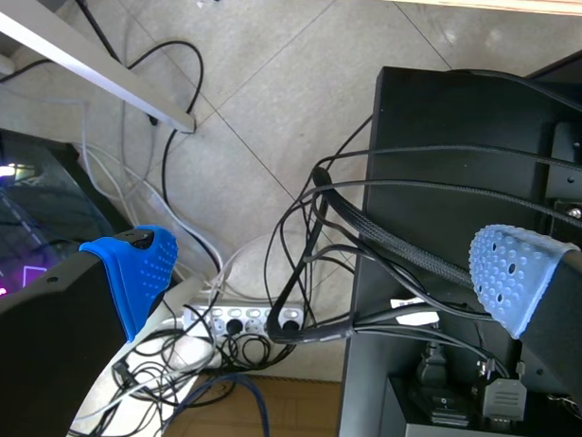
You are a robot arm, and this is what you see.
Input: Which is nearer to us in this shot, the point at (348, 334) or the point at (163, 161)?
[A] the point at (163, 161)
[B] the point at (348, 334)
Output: [B] the point at (348, 334)
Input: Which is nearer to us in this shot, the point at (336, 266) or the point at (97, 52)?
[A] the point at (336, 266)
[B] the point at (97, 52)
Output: [B] the point at (97, 52)
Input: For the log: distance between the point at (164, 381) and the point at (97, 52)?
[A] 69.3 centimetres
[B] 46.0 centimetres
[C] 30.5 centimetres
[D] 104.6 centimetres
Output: [A] 69.3 centimetres
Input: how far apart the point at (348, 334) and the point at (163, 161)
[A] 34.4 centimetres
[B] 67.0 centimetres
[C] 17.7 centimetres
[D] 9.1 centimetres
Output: [B] 67.0 centimetres
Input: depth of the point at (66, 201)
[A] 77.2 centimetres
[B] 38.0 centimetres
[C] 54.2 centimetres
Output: [A] 77.2 centimetres
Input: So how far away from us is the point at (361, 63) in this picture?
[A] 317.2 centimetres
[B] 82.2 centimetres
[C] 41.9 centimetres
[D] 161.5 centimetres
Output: [B] 82.2 centimetres
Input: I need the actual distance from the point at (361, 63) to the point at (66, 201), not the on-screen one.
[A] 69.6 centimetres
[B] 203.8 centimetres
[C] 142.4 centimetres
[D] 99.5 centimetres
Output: [A] 69.6 centimetres
